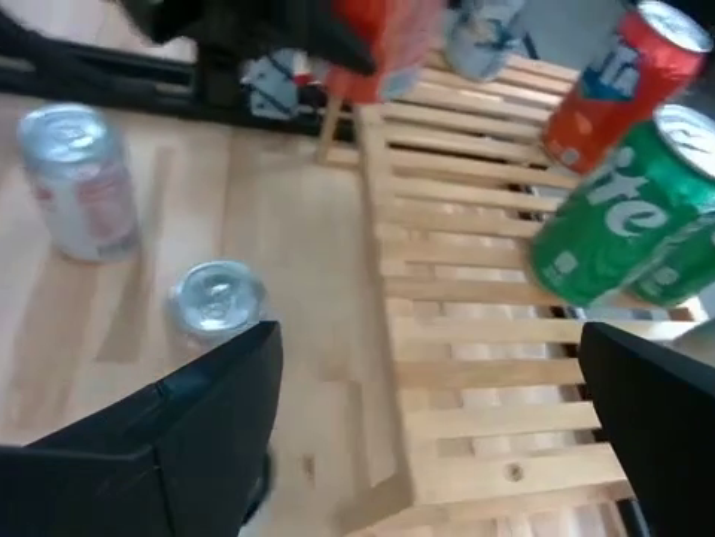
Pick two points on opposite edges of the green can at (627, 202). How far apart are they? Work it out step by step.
Physical span: about 4.9 cm
Endpoints: (597, 173), (667, 239)
Span in pixels = sqrt((667 - 597)^2 + (239 - 173)^2) = 96 px
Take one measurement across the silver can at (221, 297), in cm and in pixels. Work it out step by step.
Physical span: about 5.4 cm
Endpoints: (176, 322), (258, 278)
Span in pixels = sqrt((258 - 176)^2 + (322 - 278)^2) = 93 px
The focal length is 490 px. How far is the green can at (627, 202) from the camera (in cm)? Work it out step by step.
Depth = focal length * physical span / span in pixels = 490 * 4.9 / 96 = 25.0 cm
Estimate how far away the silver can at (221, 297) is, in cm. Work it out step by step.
Depth = focal length * physical span / span in pixels = 490 * 5.4 / 93 = 28.5 cm
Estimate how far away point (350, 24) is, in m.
0.21
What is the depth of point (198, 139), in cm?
51.7
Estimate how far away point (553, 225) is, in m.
0.30
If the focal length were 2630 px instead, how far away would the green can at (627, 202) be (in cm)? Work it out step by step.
Depth = focal length * physical span / span in pixels = 2630 * 4.9 / 96 = 134.2 cm
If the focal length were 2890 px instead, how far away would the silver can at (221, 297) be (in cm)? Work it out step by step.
Depth = focal length * physical span / span in pixels = 2890 * 5.4 / 93 = 167.8 cm
